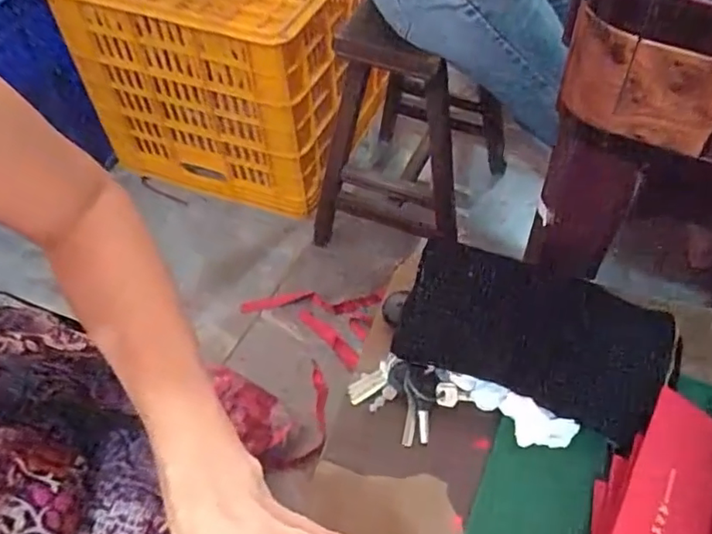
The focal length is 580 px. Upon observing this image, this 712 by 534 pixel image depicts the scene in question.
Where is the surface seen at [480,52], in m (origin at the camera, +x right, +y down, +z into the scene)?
(0.170, -0.289, 0.765)

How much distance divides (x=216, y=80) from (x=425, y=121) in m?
0.412

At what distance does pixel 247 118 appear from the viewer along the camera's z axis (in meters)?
1.057

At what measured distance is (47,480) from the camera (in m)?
0.391

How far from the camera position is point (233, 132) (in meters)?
1.103

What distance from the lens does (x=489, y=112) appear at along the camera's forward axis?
1096 mm

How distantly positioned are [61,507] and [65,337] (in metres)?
0.128

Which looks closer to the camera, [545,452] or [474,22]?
[545,452]

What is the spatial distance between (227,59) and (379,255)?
0.418 meters

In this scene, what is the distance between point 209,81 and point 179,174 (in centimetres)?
25.2

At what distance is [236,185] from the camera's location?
119.4cm

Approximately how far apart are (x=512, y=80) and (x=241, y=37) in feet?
1.370

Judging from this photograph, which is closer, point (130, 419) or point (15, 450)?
point (15, 450)

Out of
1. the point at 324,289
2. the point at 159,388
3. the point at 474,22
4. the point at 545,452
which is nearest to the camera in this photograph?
the point at 159,388

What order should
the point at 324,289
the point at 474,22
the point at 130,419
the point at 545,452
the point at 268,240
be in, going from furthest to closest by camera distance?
the point at 268,240 → the point at 324,289 → the point at 474,22 → the point at 130,419 → the point at 545,452

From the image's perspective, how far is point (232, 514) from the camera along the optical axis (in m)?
0.297

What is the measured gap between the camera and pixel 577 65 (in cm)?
35.5

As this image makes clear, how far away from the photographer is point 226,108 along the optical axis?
1.062m

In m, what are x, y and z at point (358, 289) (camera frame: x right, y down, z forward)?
(0.010, 0.040, 1.058)

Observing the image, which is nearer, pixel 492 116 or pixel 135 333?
pixel 135 333

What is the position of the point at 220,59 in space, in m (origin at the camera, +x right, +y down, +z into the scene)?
(-0.215, -0.338, 0.980)

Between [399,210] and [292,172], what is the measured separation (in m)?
0.228

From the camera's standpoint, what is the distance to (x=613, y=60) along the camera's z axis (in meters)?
0.328
